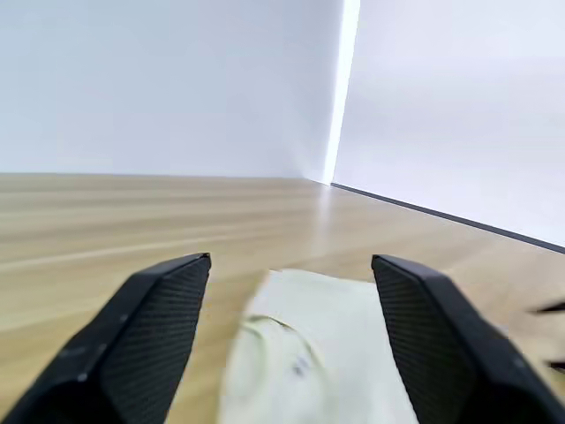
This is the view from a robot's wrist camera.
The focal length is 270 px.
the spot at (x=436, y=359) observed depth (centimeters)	6.1
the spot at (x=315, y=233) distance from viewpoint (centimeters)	47.9
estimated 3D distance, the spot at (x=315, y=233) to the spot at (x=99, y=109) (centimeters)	56.6
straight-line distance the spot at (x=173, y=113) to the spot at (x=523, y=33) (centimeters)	90.7
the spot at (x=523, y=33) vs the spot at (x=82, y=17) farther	spot at (x=523, y=33)
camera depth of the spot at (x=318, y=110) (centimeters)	95.2
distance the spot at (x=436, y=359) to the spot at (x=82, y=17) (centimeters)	79.0
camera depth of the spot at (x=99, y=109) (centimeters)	60.5
